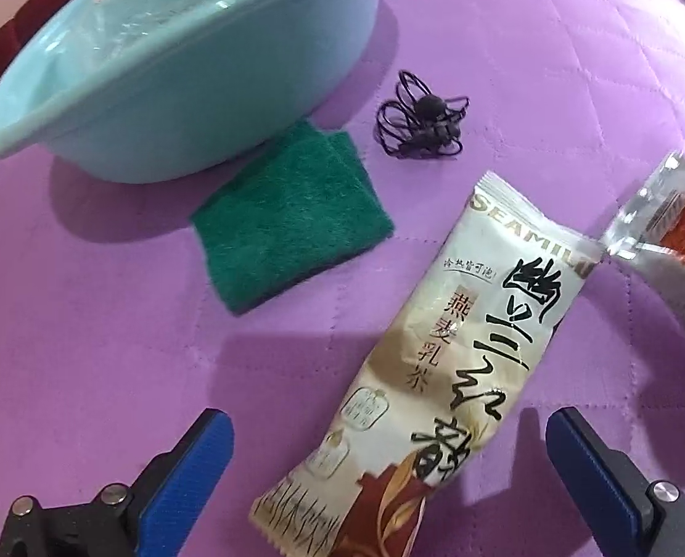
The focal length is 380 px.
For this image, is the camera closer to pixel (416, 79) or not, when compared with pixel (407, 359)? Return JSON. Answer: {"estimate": false}
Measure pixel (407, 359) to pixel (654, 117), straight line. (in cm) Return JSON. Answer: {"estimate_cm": 18.3}
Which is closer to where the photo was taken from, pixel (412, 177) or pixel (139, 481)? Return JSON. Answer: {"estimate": "pixel (139, 481)"}
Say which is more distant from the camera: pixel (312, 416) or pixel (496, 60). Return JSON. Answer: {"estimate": "pixel (496, 60)"}
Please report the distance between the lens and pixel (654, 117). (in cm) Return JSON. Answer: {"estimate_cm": 13.7}
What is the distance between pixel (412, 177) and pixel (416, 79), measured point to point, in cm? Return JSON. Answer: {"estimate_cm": 6.2}
